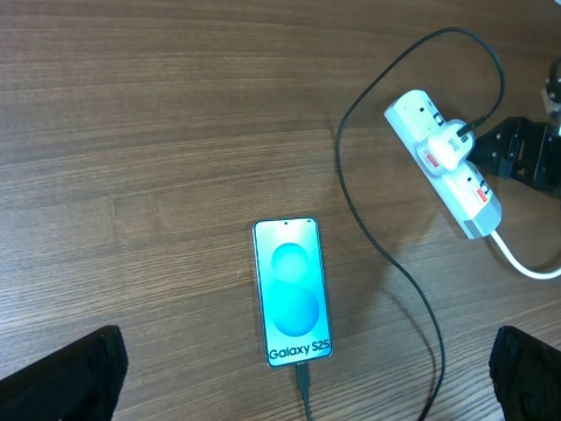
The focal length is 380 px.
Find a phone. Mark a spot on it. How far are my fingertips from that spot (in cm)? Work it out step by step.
Where the fingertips would meet: at (309, 345), depth ≈ 9.5 cm
Phone: at (286, 237), depth ≈ 39.7 cm
Ahead = object depth - fingertip depth = 39.7 - 9.5 = 30.2 cm
Right of the fingertips ≈ -2.6 cm
Down from the fingertips ≈ -0.6 cm
Distance = sqrt(ahead^2 + right^2 + down^2) = sqrt(30.2^2 + (-2.6)^2 + (-0.6)^2) = 30.3 cm
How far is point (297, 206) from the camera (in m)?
0.42
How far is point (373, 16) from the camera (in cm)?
51.0
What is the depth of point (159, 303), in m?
0.35
